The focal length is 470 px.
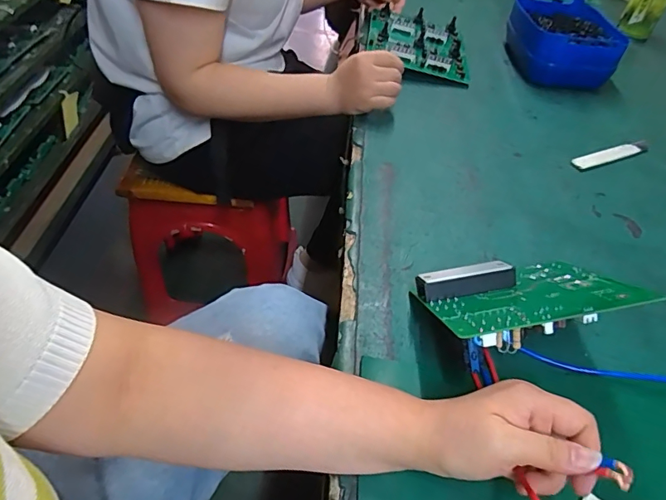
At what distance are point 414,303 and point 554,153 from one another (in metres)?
0.344

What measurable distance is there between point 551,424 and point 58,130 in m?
1.344

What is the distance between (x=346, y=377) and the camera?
0.341m

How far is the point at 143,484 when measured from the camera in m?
0.414

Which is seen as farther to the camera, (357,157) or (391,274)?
(357,157)

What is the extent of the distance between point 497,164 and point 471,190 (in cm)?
7.1

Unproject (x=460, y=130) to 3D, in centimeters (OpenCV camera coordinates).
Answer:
(18.0, -16.8, 66.2)

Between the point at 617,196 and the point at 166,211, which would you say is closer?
the point at 617,196

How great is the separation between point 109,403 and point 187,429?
0.050 metres

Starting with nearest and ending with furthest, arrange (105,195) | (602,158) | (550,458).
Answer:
(550,458) < (602,158) < (105,195)

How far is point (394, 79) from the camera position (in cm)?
63.0

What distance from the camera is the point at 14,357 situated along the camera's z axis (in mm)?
251

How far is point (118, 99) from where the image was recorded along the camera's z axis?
1.471m

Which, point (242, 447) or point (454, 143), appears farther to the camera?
point (454, 143)

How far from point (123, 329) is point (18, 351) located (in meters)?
0.071

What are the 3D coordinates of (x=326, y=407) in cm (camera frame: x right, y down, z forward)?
(-0.4, 10.5, 31.7)

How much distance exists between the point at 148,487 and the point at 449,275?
0.319 metres

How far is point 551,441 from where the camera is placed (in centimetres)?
29.1

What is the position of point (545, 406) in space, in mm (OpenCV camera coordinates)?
(134, 98, 294)

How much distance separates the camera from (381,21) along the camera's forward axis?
78.5 cm

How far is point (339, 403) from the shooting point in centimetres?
31.9

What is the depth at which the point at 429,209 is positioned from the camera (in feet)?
1.776

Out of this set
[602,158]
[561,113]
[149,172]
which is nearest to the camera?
[602,158]
